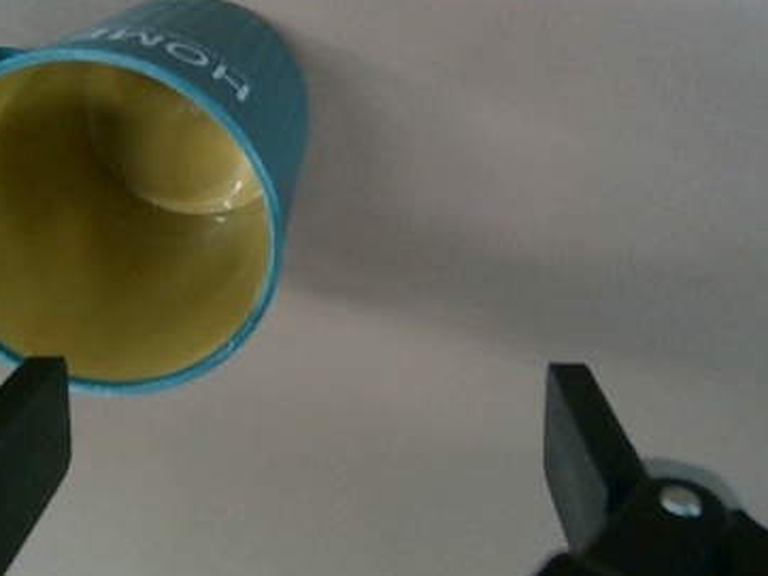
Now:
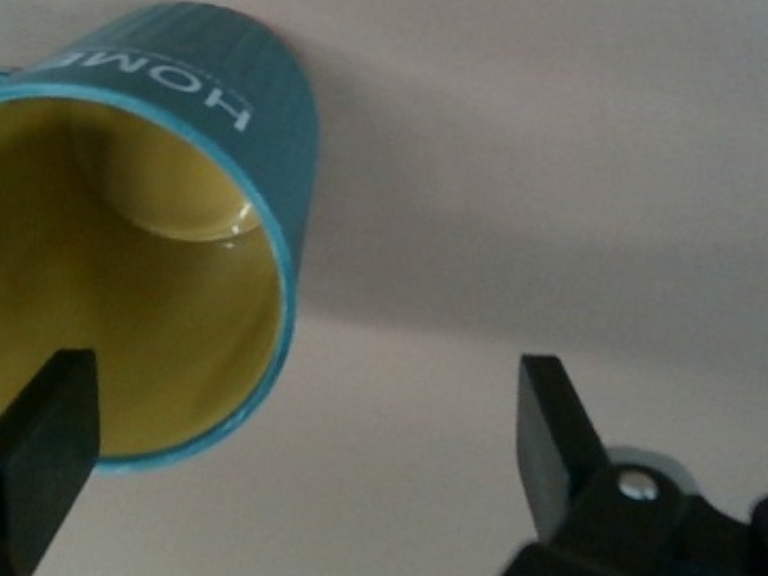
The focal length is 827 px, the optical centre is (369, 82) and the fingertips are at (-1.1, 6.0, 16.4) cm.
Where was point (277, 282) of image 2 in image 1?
[266, 241]
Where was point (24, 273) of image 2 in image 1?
[42, 227]
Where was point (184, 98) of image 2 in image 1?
[194, 70]
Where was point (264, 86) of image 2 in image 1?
[263, 67]
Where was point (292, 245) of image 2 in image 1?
[282, 209]
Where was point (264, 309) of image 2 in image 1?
[252, 268]
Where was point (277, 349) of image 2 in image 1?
[262, 297]
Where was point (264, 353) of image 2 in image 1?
[251, 298]
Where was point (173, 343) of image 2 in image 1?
[169, 295]
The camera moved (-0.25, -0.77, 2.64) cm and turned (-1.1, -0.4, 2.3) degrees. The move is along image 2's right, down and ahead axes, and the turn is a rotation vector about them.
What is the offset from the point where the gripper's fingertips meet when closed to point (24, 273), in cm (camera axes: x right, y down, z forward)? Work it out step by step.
Same point in image 1: (42, 227)
Lens distortion: small
With the camera's turn undone = (42, 227) rotated by (1.1, 0.4, -2.3) degrees = (55, 223)
Parallax in y = 223 − 273 = -50 px
Pixels from centre = 223 − 82 = 141 px
Depth = (focal length × move down − pixels from centre × move ahead) ÷ parallax = (827 × (-0.77) − 141 × 2.64) ÷ (-50) = (-636.79 − 372.24) ÷ (-50) = -1009.03 ÷ (-50) = 20.2 cm
Right of the camera = (x − centre x) × depth ÷ focal length = (24 − 369) × 20.2 ÷ 827 = -8.4 cm
Down from the camera = (y − centre y) × depth ÷ focal length = (273 − 82) × 20.2 ÷ 827 = 4.7 cm
From the fingertips = (right, down, depth) − fingertips = (-8.4, 4.7, 20.2) − (-1.1, 6.0, 16.4) = (-7.3, -1.3, 3.8) cm
Would closing now pinch that exact spot? no
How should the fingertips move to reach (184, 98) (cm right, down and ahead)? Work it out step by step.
Same point in image 1: (194, 70)
Lens distortion: small
With the camera's turn undone = (194, 70) rotated by (1.1, 0.4, -2.3) degrees = (199, 61)
Parallax in y = 61 − 98 = -37 px
Pixels from centre = 61 − 82 = -21 px
Depth = (focal length × move down − pixels from centre × move ahead) ÷ parallax = (827 × (-0.77) − (-21) × 2.64) ÷ (-37) = (-636.79 − (-55.44)) ÷ (-37) = -581.35 ÷ (-37) = 15.7 cm
Right of the camera = (x − centre x) × depth ÷ focal length = (184 − 369) × 15.7 ÷ 827 = -3.5 cm
Down from the camera = (y − centre y) × depth ÷ focal length = (98 − 82) × 15.7 ÷ 827 = 0.3 cm
From the fingertips = (right, down, depth) − fingertips = (-3.5, 0.3, 15.7) − (-1.1, 6.0, 16.4) = (-2.4, -5.7, -0.7) cm
Would closing now pinch that exact spot? no
